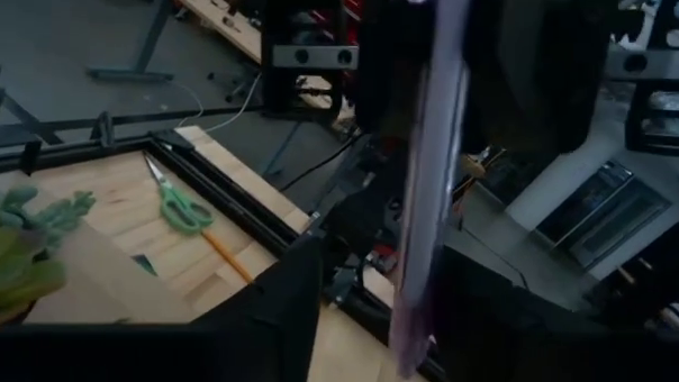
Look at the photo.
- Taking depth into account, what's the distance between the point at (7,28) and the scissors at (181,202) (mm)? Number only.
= 2709
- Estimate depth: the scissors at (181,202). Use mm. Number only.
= 568
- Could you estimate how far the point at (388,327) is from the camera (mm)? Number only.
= 594
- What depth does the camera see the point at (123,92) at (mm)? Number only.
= 2515
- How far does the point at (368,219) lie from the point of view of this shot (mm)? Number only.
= 542
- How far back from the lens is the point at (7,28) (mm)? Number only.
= 2281
